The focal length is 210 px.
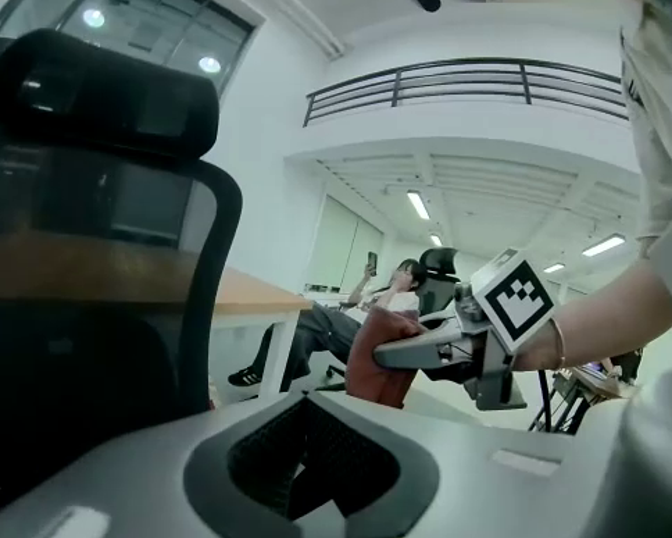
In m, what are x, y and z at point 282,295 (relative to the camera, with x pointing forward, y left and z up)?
(0.602, 0.157, -0.077)

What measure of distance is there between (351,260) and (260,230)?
2682 mm

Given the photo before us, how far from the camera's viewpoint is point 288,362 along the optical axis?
901 mm

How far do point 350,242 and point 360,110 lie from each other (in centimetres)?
284.3

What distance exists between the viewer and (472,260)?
537.2 centimetres

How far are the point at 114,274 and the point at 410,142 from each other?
2.566 meters

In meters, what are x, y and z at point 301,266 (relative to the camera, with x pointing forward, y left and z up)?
(3.779, 0.613, 0.055)

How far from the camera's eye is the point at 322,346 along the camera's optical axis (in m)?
1.004

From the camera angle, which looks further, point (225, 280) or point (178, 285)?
point (225, 280)

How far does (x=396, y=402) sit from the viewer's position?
0.728ft

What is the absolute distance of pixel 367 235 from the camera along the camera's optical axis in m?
5.470

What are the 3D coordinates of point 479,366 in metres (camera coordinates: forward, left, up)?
(0.188, -0.153, -0.096)

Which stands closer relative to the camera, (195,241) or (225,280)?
(195,241)

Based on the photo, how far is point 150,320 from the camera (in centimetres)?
21.8

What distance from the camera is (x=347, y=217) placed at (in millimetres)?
4693

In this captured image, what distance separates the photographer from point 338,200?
429.1cm

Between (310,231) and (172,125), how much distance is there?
360.7 centimetres

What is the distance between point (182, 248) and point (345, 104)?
341.2 centimetres

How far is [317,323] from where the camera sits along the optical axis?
0.987 m

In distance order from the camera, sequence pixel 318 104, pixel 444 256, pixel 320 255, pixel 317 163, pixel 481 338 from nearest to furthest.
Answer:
pixel 481 338 < pixel 444 256 < pixel 318 104 < pixel 317 163 < pixel 320 255

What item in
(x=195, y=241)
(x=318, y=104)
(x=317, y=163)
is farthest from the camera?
(x=317, y=163)

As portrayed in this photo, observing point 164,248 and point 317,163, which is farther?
point 317,163

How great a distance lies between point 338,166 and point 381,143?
4.852ft
